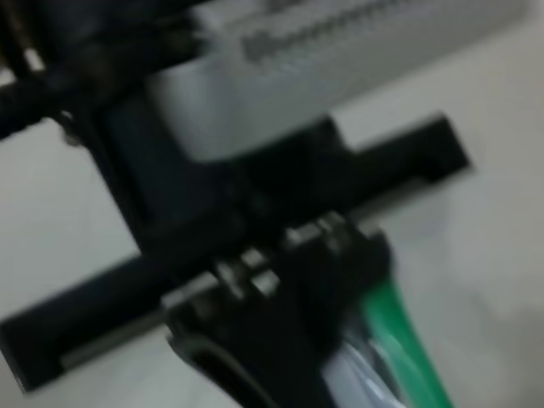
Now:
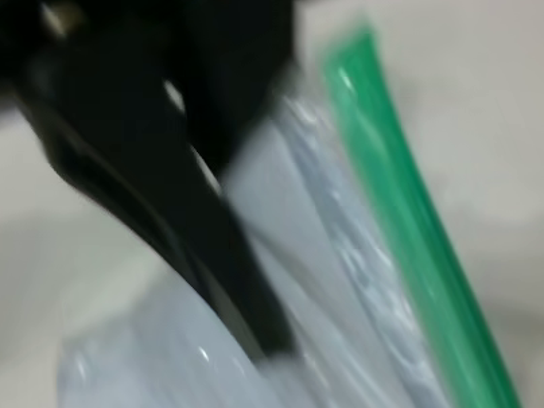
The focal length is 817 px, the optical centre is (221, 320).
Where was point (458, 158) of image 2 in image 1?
[498, 227]
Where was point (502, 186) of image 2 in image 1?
[542, 254]
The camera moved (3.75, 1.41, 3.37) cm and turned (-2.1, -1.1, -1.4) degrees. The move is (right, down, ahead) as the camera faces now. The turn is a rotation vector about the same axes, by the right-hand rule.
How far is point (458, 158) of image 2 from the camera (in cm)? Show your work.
In image 1: (498, 227)
Lens distortion: small
Without the rotation = (498, 227) rotated by (2.1, 1.1, 1.4) degrees = (520, 203)
Parallax in x = 520 - 458 = 62 px
Pixels from centre = 520 - 221 = 299 px
Depth = (focal length * move right - pixels from centre * move ahead) / parallax = (817 * 3.75 - 299 * 3.37) / 62 = (3063.75 - 1007.63) / 62 = 2056.12 / 62 = 33.2 cm
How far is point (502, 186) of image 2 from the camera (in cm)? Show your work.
In image 1: (542, 254)
Lens distortion: small
Without the rotation = (542, 254) rotated by (2.1, 1.1, 1.4) degrees = (563, 231)
Parallax in x = 563 - 502 = 61 px
Pixels from centre = 563 - 221 = 342 px
Depth = (focal length * move right - pixels from centre * move ahead) / parallax = (817 * 3.75 - 342 * 3.37) / 61 = (3063.75 - 1152.54) / 61 = 1911.21 / 61 = 31.3 cm
